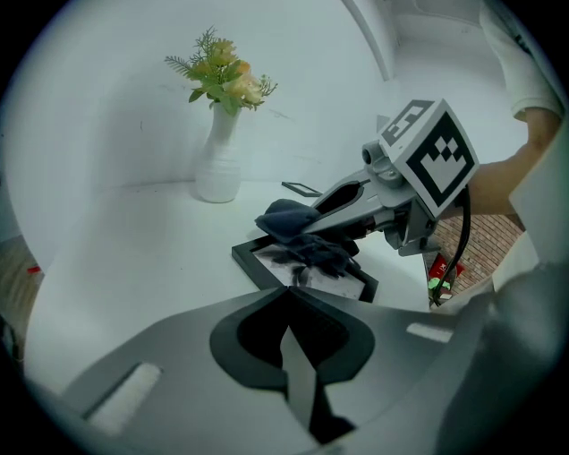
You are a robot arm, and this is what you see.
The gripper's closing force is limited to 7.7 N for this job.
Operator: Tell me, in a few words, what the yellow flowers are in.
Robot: A white vase
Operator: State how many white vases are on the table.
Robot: There is one white vase on the table.
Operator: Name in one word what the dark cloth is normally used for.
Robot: Wiping
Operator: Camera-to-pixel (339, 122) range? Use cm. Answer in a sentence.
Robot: The depth is 68.8cm.
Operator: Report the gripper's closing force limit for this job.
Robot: The closing force limit is 7.7 N.
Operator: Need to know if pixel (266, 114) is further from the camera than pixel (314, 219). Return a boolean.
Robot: True
